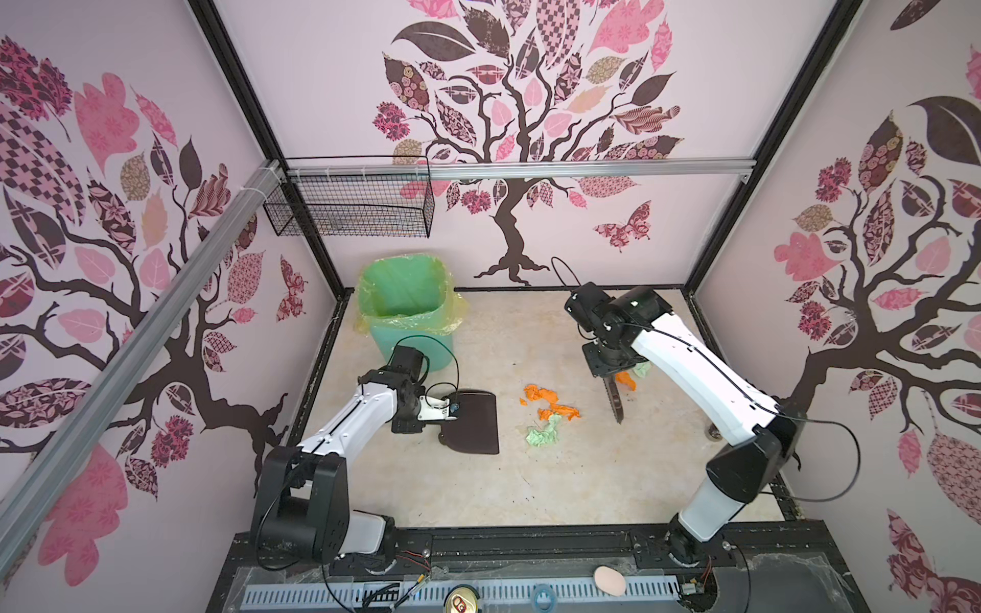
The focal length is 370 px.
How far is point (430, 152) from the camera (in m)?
0.920
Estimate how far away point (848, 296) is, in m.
0.725
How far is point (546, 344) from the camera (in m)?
1.105
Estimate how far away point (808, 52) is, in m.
0.767
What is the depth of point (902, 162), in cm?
62.3
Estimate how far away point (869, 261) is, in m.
0.678
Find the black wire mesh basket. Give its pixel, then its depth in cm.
(322, 196), 95.2 cm
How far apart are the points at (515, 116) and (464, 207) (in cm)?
27.7
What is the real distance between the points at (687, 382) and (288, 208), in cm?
102.9
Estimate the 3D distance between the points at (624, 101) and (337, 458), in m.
0.902
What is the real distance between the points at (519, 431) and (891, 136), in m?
0.907
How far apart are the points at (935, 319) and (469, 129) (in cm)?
93.1
